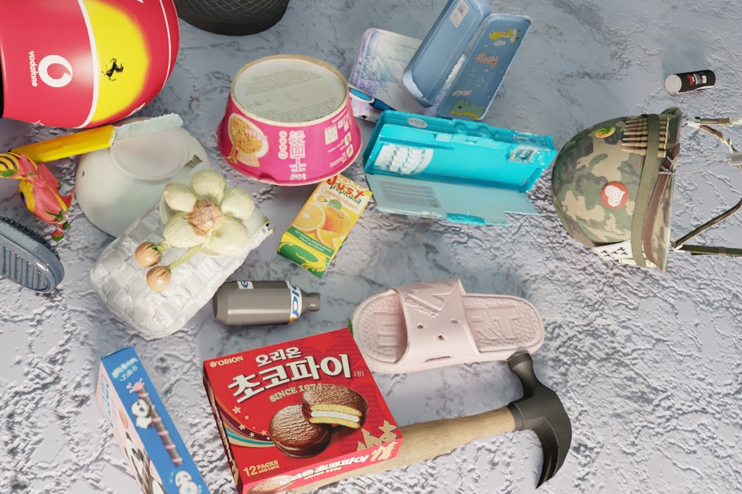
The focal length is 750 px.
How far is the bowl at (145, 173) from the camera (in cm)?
82.8
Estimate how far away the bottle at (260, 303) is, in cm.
78.8
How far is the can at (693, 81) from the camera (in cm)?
121.0
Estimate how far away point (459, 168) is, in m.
0.874
